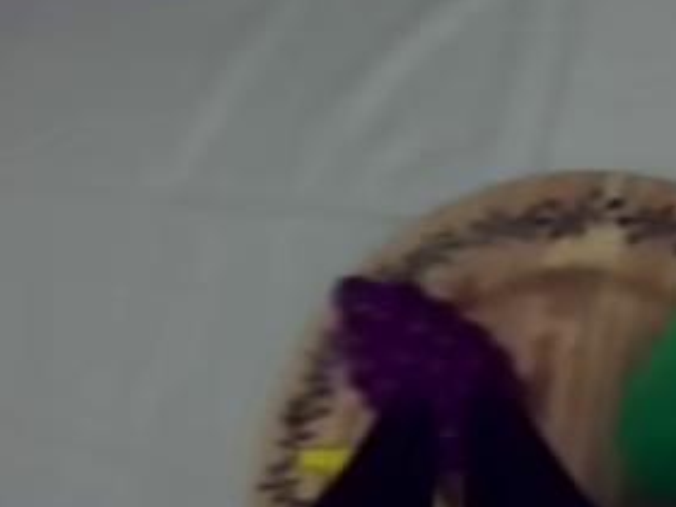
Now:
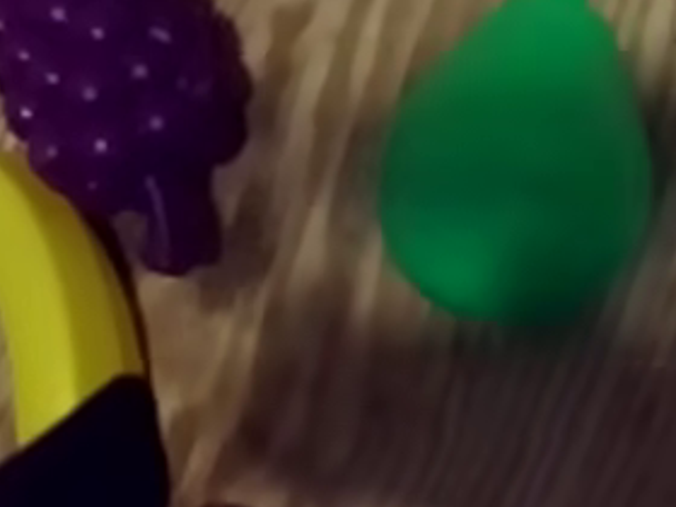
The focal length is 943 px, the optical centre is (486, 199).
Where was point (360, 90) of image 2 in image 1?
[593, 384]
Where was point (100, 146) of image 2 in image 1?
[450, 431]
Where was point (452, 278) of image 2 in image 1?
[665, 475]
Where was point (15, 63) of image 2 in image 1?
[385, 388]
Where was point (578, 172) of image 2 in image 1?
out of view
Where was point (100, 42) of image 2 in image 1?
[441, 371]
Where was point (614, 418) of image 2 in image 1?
out of view
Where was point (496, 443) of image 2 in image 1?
out of view
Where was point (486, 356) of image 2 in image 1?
out of view
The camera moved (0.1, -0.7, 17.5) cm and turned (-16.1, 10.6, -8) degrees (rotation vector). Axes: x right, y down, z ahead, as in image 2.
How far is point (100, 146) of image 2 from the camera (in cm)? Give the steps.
In image 1: (450, 431)
Lens distortion: too large to triangulate
Estimated depth ≈ 21.6 cm
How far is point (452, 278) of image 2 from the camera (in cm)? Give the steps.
In image 1: (665, 475)
Lens distortion: too large to triangulate
Estimated depth ≈ 19.6 cm
